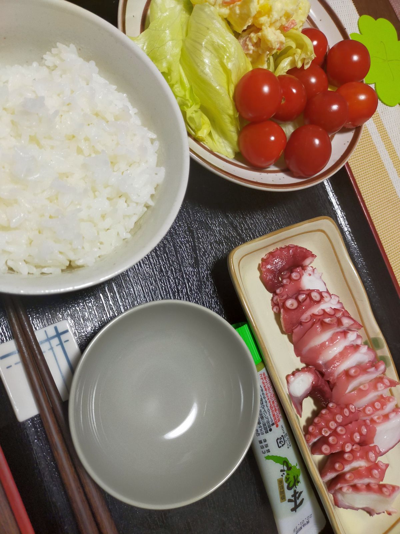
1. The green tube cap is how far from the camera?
27.5cm
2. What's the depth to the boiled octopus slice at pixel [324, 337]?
28.3cm
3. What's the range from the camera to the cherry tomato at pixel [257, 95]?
26.0cm
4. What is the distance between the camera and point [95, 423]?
23.9cm
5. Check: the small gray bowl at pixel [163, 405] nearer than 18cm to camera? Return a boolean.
False
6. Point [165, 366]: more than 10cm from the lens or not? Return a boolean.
True
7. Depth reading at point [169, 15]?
26.2cm
